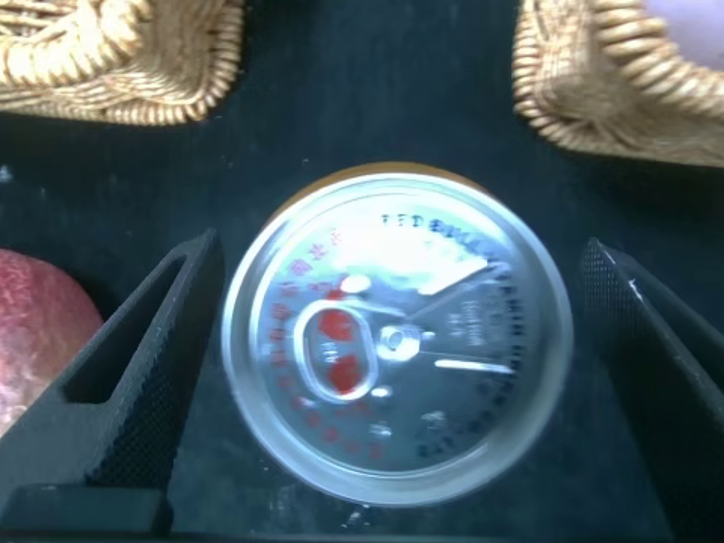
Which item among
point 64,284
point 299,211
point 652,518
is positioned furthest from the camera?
point 652,518

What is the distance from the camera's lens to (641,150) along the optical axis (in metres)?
0.153

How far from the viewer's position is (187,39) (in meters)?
0.135

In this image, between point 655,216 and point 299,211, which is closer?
point 299,211

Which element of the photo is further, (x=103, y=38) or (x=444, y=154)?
(x=444, y=154)

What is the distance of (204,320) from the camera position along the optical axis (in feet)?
0.363

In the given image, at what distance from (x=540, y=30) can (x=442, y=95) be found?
35mm

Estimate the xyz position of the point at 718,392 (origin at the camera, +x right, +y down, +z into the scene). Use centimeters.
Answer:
(5.8, 2.0, 7.9)

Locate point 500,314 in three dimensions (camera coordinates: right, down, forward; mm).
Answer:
(24, 7, 83)

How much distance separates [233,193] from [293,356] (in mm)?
101

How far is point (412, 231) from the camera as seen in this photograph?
0.082 metres

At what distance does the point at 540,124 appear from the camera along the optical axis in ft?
0.523

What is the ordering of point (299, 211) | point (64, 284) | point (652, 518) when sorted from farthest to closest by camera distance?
point (652, 518)
point (64, 284)
point (299, 211)

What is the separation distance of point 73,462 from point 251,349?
0.031 metres

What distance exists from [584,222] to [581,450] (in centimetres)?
8.3

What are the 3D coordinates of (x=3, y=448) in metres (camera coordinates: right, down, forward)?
(-0.051, 0.025, 0.069)

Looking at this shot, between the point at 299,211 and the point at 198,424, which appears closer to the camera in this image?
the point at 299,211

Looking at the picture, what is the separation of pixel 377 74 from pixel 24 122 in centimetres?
12.5

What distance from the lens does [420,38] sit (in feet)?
0.533

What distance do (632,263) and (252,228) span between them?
0.119 meters

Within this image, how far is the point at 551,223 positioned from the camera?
0.168 meters

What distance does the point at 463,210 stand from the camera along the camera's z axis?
81mm

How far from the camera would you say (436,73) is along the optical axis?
16.4cm
